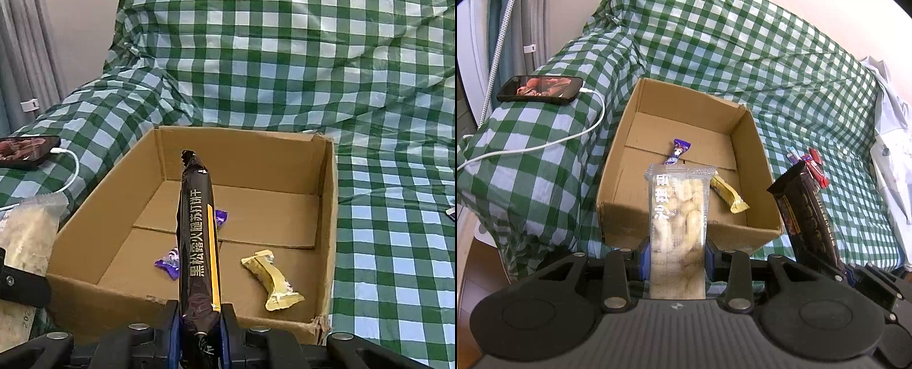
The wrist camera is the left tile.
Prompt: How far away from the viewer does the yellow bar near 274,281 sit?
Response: 0.384 m.

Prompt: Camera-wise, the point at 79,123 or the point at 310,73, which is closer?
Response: The point at 79,123.

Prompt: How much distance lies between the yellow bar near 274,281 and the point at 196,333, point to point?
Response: 0.286 m.

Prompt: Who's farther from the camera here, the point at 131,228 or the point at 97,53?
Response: The point at 97,53.

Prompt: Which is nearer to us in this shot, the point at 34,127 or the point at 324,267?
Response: The point at 324,267.

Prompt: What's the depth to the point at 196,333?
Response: 0.109 m.

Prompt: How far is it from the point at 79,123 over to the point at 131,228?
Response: 0.201 m.

